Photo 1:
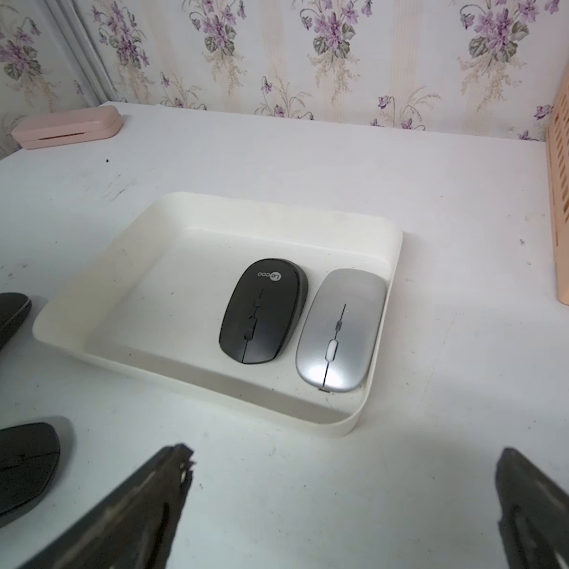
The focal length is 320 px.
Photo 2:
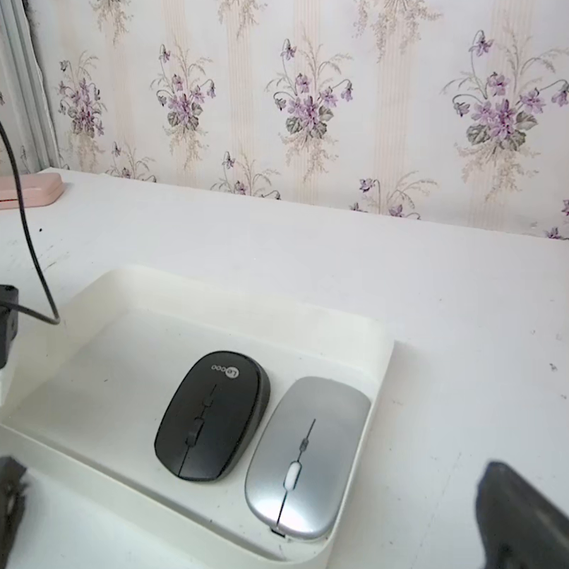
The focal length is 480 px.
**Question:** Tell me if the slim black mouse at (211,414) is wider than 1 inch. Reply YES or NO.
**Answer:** YES

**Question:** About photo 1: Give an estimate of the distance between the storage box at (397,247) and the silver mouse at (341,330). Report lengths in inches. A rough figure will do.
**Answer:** Roughly 4 inches in a straight line.

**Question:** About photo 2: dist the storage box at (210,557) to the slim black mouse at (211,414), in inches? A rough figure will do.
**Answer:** That's roughly 3 inches.

